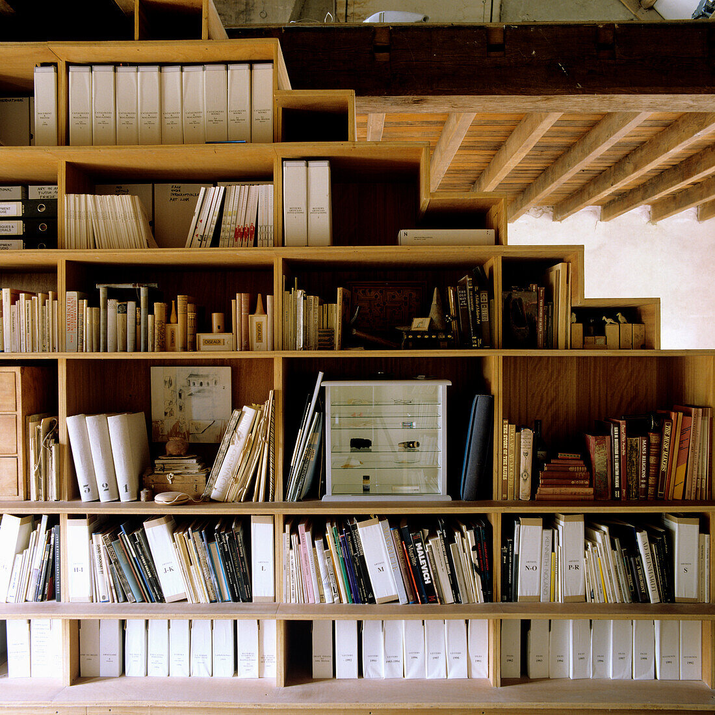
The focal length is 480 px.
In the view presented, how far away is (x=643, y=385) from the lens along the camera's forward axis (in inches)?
76.6

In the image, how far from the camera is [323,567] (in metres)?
1.68

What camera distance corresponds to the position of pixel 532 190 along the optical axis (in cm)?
357

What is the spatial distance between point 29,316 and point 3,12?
113cm

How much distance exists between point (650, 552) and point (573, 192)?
312 cm

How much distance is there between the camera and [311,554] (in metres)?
1.68

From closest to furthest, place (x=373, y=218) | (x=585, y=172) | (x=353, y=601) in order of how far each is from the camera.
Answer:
(x=353, y=601)
(x=373, y=218)
(x=585, y=172)

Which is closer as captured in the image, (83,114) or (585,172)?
(83,114)

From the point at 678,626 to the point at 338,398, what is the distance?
1.47 meters

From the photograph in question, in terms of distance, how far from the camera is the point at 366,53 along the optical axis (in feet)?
6.06

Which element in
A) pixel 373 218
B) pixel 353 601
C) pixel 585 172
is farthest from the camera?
pixel 585 172

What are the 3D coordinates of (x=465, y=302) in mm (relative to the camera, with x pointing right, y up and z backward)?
(387, 198, -1737)

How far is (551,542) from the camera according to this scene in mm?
1709

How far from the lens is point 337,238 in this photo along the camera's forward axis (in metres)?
1.99

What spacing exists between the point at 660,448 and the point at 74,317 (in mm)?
2137

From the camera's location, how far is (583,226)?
4.64 meters

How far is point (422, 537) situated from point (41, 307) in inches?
62.1

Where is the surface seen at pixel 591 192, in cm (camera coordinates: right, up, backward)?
(174, 123, -359)

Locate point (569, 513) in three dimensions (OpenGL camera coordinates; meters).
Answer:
(0.75, -0.55, -1.70)

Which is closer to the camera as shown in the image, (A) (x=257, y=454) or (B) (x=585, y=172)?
(A) (x=257, y=454)

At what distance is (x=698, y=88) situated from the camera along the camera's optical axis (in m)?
1.84

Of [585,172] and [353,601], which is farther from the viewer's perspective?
[585,172]

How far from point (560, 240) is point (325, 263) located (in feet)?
11.6
